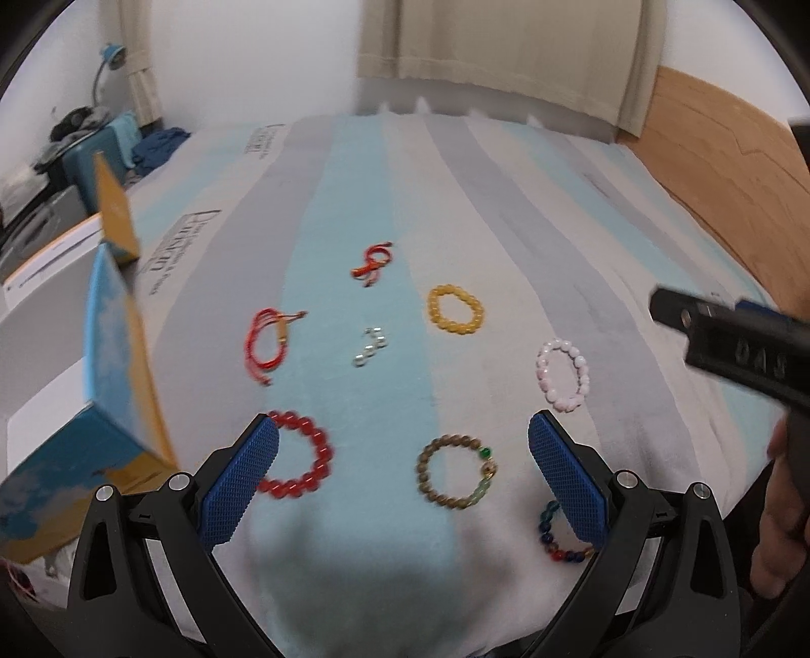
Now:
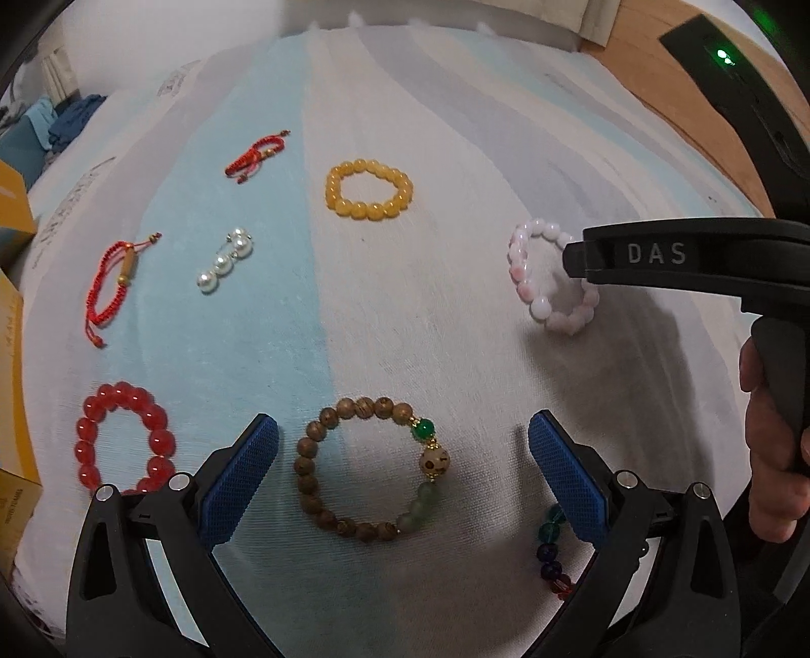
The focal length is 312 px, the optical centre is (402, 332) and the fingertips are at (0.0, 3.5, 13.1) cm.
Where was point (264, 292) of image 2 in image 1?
[397, 371]
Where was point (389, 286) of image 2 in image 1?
[470, 376]
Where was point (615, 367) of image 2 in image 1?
[595, 431]
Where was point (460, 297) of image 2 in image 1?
[508, 386]
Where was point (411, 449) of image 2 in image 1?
[478, 462]
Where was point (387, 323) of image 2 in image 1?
[468, 396]
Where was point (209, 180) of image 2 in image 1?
[337, 274]
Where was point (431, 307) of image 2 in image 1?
[492, 390]
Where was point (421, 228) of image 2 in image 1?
[488, 341]
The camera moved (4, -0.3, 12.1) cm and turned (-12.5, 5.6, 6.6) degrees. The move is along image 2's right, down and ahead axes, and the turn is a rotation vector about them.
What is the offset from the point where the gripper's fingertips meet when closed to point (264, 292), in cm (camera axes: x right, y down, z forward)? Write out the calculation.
Match in image 1: (397, 371)
Lens distortion: too large to triangulate
Depth: about 14.7 cm
Right of the camera: about -7.1 cm
Down from the camera: about -2.0 cm
Offset = (right, down, depth) - fingertips = (-7.1, -2.0, 14.7) - (0.0, 3.5, 13.1) = (-7.1, -5.5, 1.6) cm
Would closing now pinch that exact spot? no
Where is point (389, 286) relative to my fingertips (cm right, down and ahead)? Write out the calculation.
Match in image 1: (470, 376)
Lens distortion: small
With the camera's turn undone = (470, 376) rotated by (12.5, -5.6, -6.6) degrees = (439, 301)
Shift in x = 439 - 389 = 50 px
Pixels from centre = 439 - 402 = 37 px
Depth = (focal length * move right - pixels from centre * move ahead) / shift = (312 * 4 - 37 * 12.1) / 50 = (1248 - 447.7) / 50 = 800.3 / 50 = 16.0 cm
Right of the camera = (x - centre x) * depth / focal length = (389 - 402) * 16.0 / 312 = -0.7 cm
Down from the camera = (y - centre y) * depth / focal length = (286 - 332) * 16.0 / 312 = -2.4 cm
Offset = (right, down, depth) - fingertips = (-0.7, -2.4, 16.0) - (0.0, 3.5, 13.1) = (-0.7, -5.9, 2.9) cm
Would closing now pinch that exact spot? no
